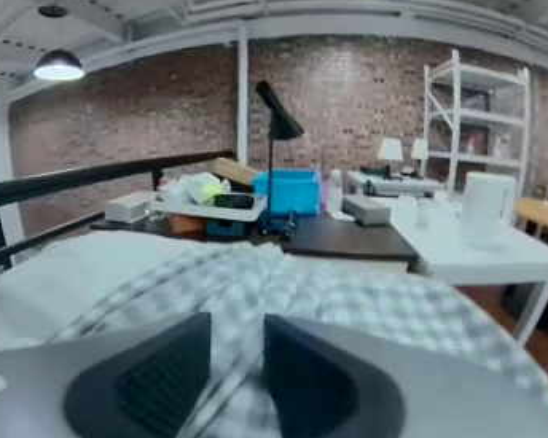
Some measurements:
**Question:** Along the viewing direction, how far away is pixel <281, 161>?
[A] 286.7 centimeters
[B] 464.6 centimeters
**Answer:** [A]

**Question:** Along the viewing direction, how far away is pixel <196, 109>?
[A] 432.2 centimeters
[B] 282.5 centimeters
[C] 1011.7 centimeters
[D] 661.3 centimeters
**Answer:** [B]

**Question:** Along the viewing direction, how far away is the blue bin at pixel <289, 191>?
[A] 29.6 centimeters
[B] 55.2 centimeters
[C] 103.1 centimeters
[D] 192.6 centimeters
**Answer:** [C]

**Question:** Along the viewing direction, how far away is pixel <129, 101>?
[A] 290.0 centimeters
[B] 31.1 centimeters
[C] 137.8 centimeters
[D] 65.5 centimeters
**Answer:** [A]

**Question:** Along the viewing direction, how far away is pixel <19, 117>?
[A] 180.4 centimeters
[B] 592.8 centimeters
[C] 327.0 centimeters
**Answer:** [C]

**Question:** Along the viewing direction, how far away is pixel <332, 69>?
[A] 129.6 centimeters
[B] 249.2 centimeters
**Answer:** [B]

